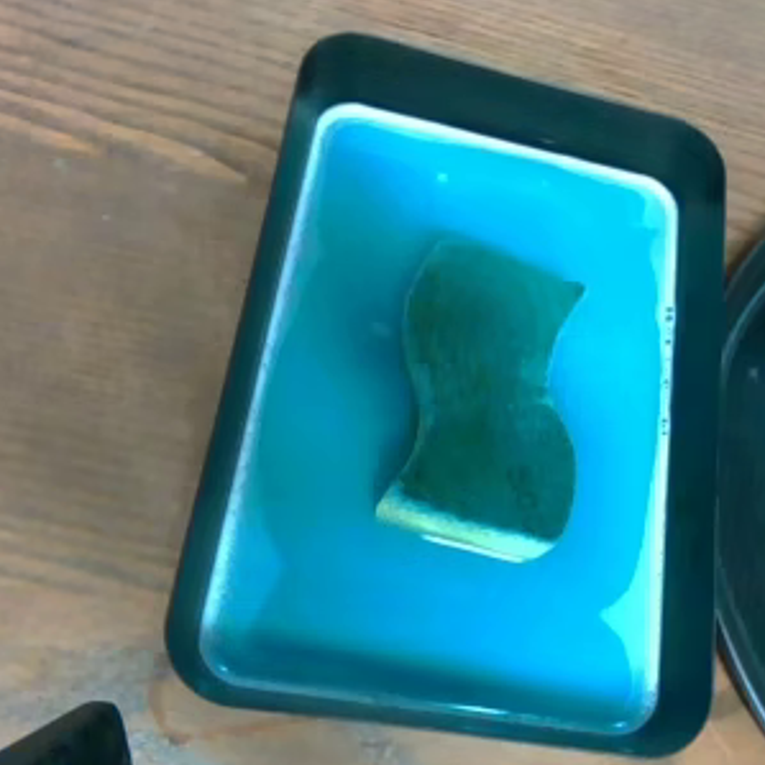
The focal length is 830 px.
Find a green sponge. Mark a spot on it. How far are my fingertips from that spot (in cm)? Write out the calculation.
Where the fingertips would meet: at (480, 750), depth ~ 9.5 cm
Green sponge: at (477, 495), depth ~ 30.2 cm
Forward = object depth - fingertip depth = 30.2 - 9.5 = 20.7 cm
Right of the fingertips ~ -0.3 cm
Down from the fingertips ~ -2.0 cm
Distance = sqrt(forward**2 + right**2 + down**2) = sqrt(20.7**2 + (-0.3)**2 + (-2.0)**2) = 20.8 cm
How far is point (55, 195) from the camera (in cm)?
33.1
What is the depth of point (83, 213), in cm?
33.1
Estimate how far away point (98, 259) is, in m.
0.327
